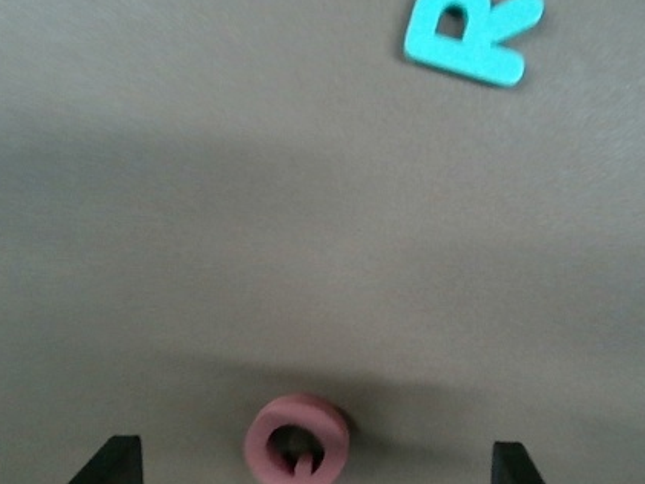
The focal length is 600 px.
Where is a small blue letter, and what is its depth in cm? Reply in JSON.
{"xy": [475, 55], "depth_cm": 16.2}
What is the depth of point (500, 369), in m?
0.186
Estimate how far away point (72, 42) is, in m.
0.173
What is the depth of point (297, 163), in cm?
17.6
